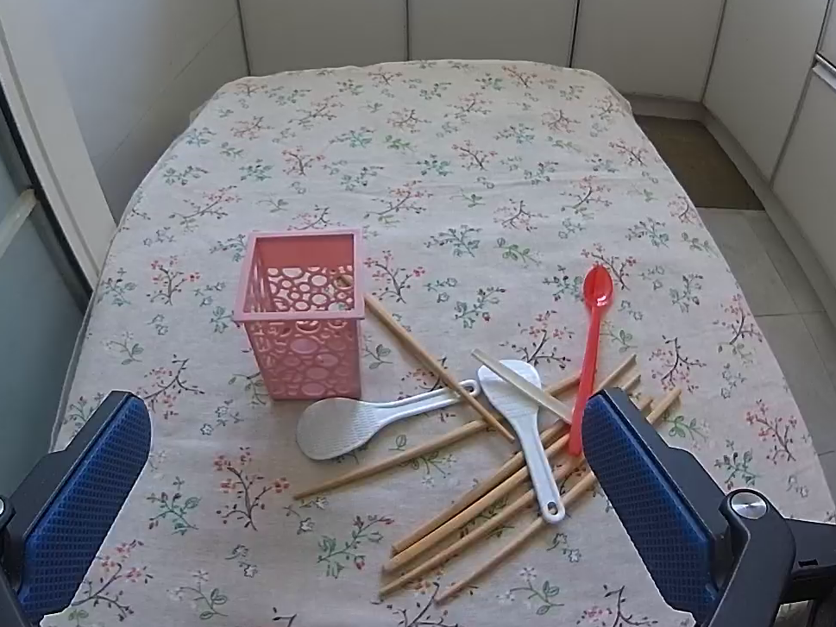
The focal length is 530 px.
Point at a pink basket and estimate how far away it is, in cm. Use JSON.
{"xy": [314, 343], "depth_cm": 33.1}
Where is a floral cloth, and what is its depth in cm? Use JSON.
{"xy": [487, 184], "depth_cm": 56.7}
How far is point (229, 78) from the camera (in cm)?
116.6
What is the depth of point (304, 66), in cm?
127.4
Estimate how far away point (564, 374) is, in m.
0.38
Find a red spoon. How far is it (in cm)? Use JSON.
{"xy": [597, 289], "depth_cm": 43.3}
